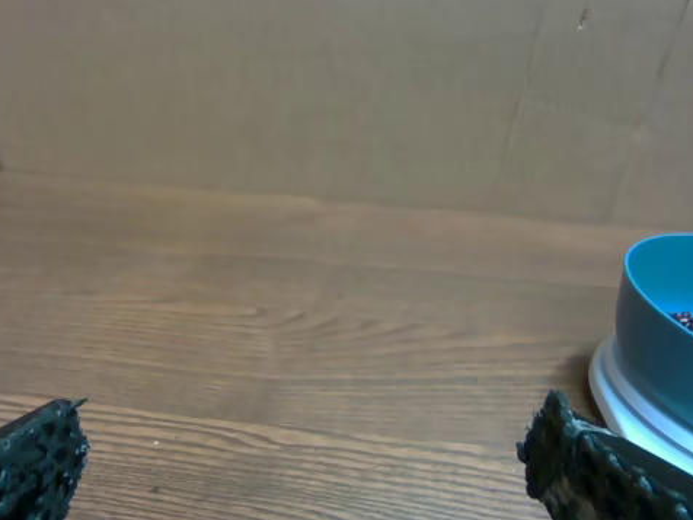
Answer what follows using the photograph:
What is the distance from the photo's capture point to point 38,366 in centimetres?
31.5

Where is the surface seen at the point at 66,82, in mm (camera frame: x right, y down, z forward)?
(-345, -219, 556)

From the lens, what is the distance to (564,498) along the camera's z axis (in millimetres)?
91

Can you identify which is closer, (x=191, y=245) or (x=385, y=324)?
(x=385, y=324)

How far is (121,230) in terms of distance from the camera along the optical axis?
49.4cm

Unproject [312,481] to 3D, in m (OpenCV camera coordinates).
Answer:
(-0.019, 0.123, 0.262)

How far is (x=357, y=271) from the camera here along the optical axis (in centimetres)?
45.9

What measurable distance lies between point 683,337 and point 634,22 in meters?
0.414

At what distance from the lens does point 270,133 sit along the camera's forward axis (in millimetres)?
581

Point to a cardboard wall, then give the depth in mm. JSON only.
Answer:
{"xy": [284, 85], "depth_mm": 551}

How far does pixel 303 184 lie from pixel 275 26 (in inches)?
7.36

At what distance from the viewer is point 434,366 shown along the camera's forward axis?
0.353 meters

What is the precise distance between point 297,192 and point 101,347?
33.9 cm

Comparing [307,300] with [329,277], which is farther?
[329,277]

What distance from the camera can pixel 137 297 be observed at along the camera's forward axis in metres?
0.393

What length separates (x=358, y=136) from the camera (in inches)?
22.84

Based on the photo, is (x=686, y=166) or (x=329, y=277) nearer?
(x=329, y=277)

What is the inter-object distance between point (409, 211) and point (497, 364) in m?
0.268
